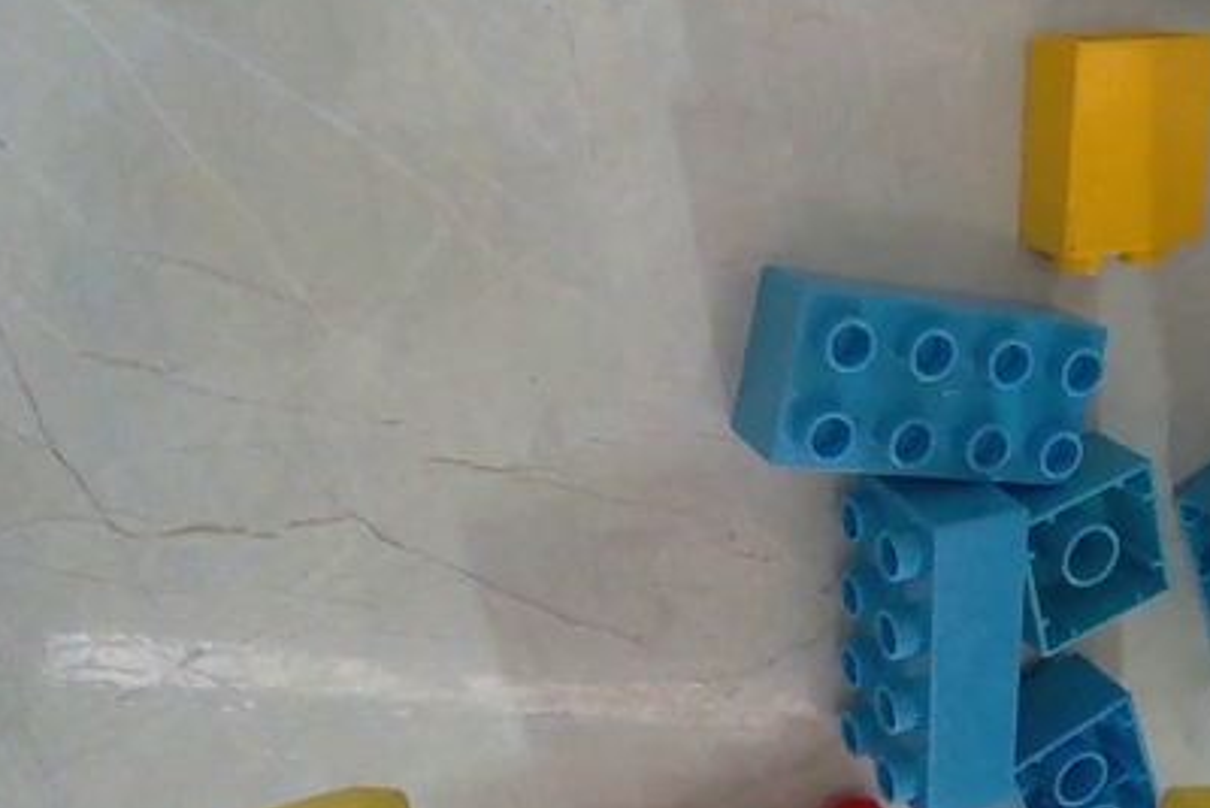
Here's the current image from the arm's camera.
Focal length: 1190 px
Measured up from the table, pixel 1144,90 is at 1.5 cm.
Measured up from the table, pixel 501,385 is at 0.0 cm.
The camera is 19.3 cm above the table.
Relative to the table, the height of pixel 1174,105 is 1.6 cm.
